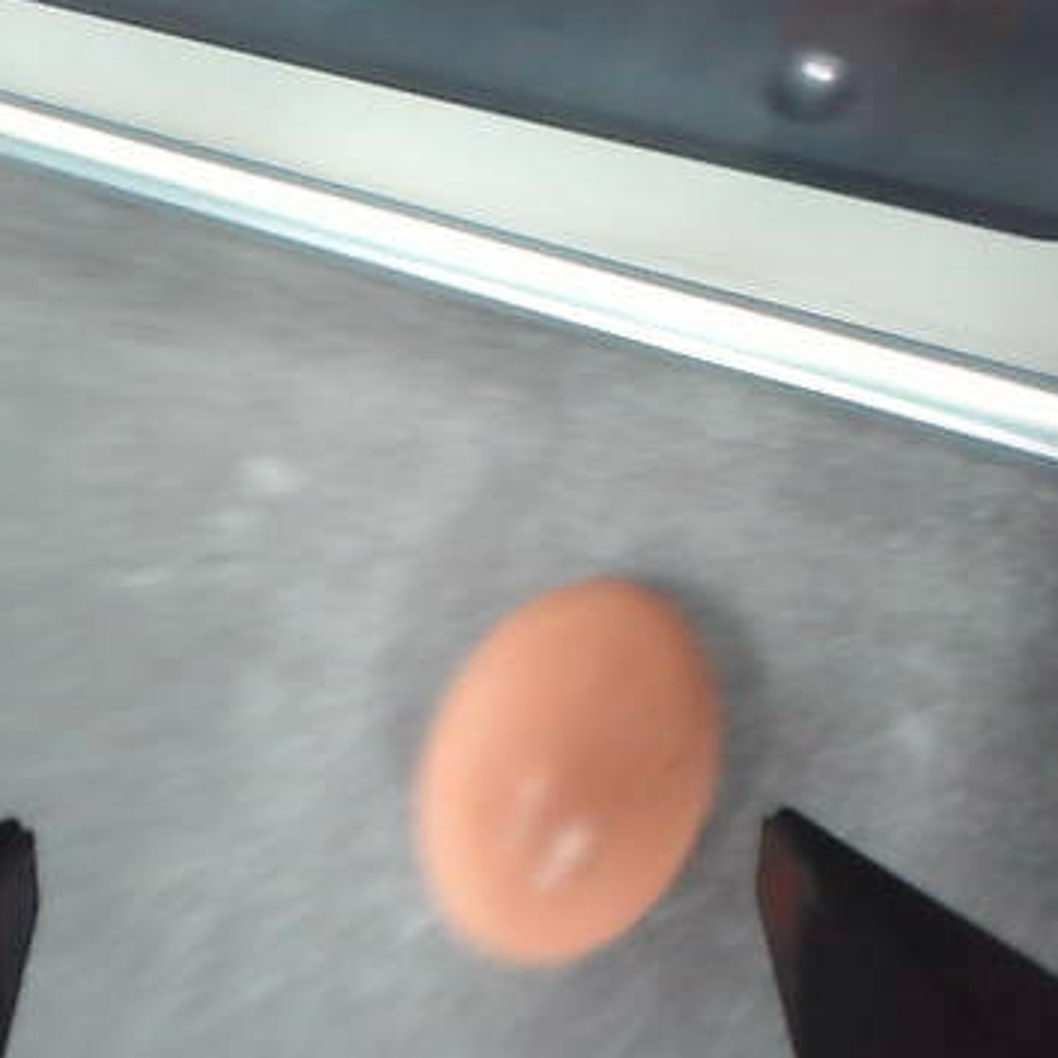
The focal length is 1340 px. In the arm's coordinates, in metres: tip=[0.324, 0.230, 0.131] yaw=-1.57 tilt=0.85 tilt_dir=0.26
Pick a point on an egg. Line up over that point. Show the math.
Egg: at (573, 767)
Where the gripper would land: (573, 991)
Offset right in the picture ≈ 0.006 m
Offset up in the picture ≈ 0.026 m
Picture right, in the arm's axes = (cos(yaw), sin(yaw)) = (cos(-1.57), sin(-1.57)) = (0.001, -1.000)
Picture up, in the arm's axes = (-sin(yaw), cos(yaw)) = (1.000, 0.001)
Move = offset right × picture right + offset up × picture up = 0.006 × (0.001, -1.000) + 0.026 × (1.000, 0.001) = (0.026, -0.006) m
Goal = tip + move = (0.324, 0.230) + (0.026, -0.006) = (0.350, 0.224) m
Distance to move = √(0.026² + (-0.006)²) = 0.027 m
Lined up already (within 0.02 m)? 0.027 ≥ 0.02, so no
